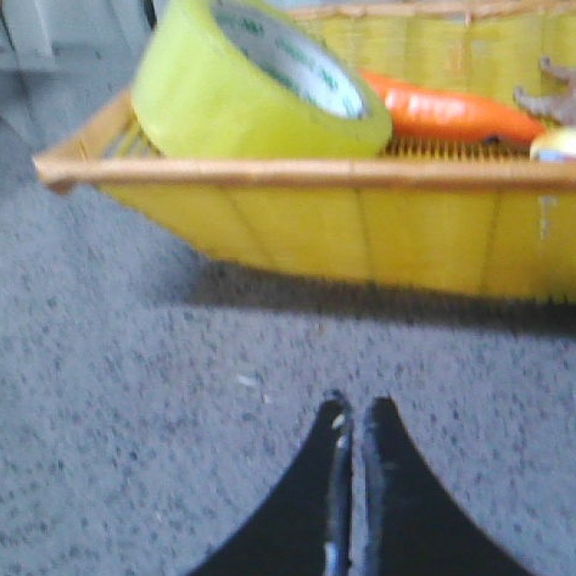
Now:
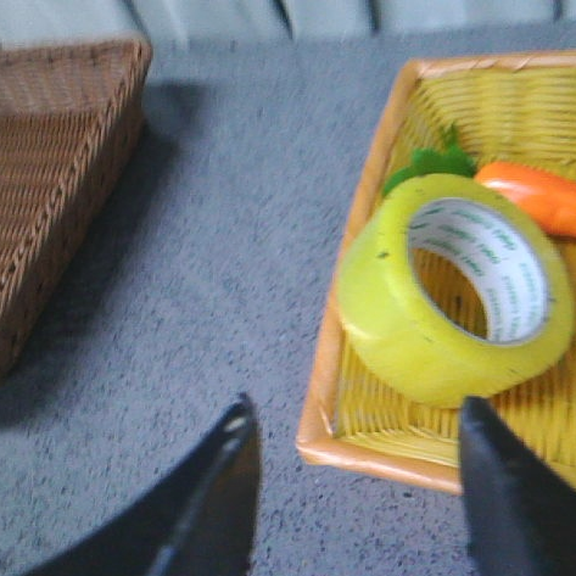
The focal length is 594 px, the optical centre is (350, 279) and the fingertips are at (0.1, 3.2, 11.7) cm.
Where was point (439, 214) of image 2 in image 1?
[261, 42]
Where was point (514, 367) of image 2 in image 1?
[320, 117]
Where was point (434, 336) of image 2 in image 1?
[224, 51]
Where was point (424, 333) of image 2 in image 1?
[214, 49]
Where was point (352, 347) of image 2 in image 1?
[138, 123]
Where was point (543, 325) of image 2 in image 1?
[358, 117]
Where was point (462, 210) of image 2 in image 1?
[282, 38]
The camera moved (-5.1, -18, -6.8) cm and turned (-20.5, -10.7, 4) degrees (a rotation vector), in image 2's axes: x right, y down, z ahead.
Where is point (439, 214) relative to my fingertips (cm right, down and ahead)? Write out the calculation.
Match in image 1: (261, 42)
Lens distortion: small
Without the rotation = (261, 42) rotated by (20.5, 10.7, -4) degrees = (337, -249)
Shift in y = -249 - 214 = -463 px
Pixels from centre = -249 - 279 = -528 px
Depth = (focal length * move down - pixels from centre * move ahead) / shift = (594 * (-18) - (-528) * (-6.8)) / (-463) = (-10692 - 3590.4) / (-463) = -14282.4 / (-463) = 30.8 cm
Right of the camera = (x - centre x) * depth / focal length = (439 - 350) * 30.8 / 594 = 4.6 cm
Down from the camera = (y - centre y) * depth / focal length = (214 - 279) * 30.8 / 594 = -3.4 cm
From the fingertips = (right, down, depth) - fingertips = (4.6, -3.4, 30.8) - (0.1, 3.2, 11.7) = (4.5, -6.6, 19.1) cm
Between the fingers? no
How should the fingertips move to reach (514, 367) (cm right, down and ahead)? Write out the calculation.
Match in image 1: (320, 117)
Lens distortion: small
Without the rotation = (320, 117) rotated by (20.5, 10.7, -4) degrees = (416, -152)
Shift in y = -152 - 367 = -519 px
Pixels from centre = -152 - 279 = -431 px
Depth = (focal length * move down - pixels from centre * move ahead) / shift = (594 * (-18) - (-431) * (-6.8)) / (-519) = (-10692 - 2930.8) / (-519) = -13622.8 / (-519) = 26.2 cm
Right of the camera = (x - centre x) * depth / focal length = (514 - 350) * 26.2 / 594 = 7.2 cm
Down from the camera = (y - centre y) * depth / focal length = (367 - 279) * 26.2 / 594 = 3.9 cm
From the fingertips = (right, down, depth) - fingertips = (7.2, 3.9, 26.2) - (0.1, 3.2, 11.7) = (7.1, 0.7, 14.5) cm
Between the fingers? no
